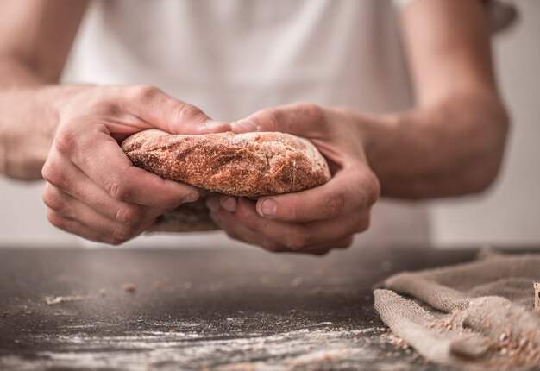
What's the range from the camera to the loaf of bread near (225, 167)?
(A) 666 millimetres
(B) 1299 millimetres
(A) 666 millimetres
